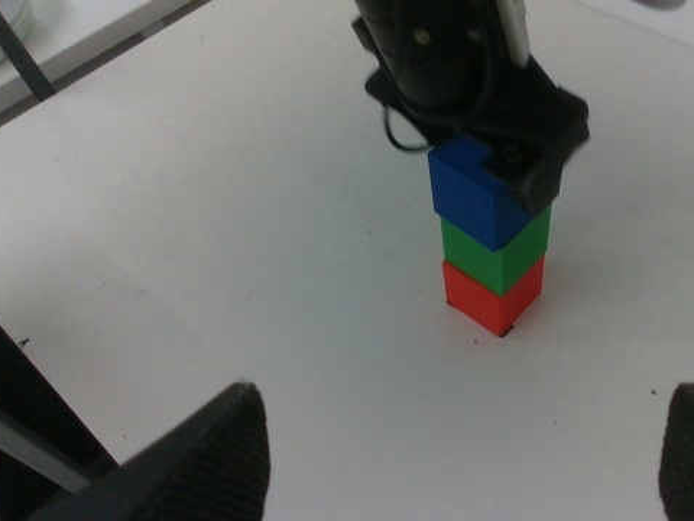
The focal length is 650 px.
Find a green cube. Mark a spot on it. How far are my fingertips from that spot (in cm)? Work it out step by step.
Where the fingertips would meet: pixel (466, 433), depth ≈ 11.9 cm
Green cube: pixel (495, 268), depth ≈ 40.2 cm
Ahead = object depth − fingertip depth = 40.2 − 11.9 = 28.3 cm
Right of the fingertips ≈ 3.4 cm
Down from the fingertips ≈ -2.6 cm
Distance = √(ahead² + right² + down²) = √(28.3² + 3.4² + (-2.6)²) = 28.6 cm
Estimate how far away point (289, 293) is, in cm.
50.5
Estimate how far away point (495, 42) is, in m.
0.27
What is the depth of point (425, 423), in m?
0.43
